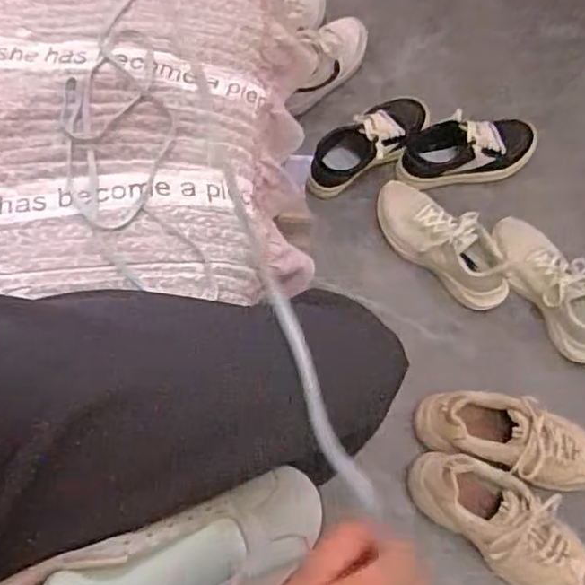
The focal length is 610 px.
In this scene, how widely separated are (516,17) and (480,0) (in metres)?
0.08

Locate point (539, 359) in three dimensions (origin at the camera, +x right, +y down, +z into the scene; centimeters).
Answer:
(38.4, 10.3, 96.6)

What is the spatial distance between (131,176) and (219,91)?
0.12 metres

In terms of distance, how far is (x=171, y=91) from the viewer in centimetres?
55.3

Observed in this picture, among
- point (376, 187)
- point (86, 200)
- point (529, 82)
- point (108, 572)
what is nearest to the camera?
point (108, 572)

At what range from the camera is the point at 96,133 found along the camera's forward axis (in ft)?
1.73

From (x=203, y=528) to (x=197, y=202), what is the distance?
0.27 meters

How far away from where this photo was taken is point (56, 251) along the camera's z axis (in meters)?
0.50

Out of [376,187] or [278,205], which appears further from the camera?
[376,187]

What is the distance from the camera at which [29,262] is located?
492mm

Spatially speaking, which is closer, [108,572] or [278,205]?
[108,572]

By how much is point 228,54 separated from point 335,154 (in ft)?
1.44

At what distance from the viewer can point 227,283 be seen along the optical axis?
530 mm

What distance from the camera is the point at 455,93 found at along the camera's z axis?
1.19 meters

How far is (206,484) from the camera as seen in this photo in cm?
40.7

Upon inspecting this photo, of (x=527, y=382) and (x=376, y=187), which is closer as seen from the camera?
(x=527, y=382)

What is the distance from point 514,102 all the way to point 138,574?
1.11 meters

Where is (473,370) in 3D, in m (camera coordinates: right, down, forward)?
(0.275, 0.118, 0.945)

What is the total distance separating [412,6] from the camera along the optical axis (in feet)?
4.09

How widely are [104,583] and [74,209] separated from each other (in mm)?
294

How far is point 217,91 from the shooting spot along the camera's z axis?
22.57 inches

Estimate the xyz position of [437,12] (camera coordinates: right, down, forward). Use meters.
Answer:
(0.295, -0.571, 1.242)

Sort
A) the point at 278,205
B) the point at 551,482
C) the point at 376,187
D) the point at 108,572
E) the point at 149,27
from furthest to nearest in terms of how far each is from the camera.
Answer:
1. the point at 376,187
2. the point at 551,482
3. the point at 278,205
4. the point at 149,27
5. the point at 108,572
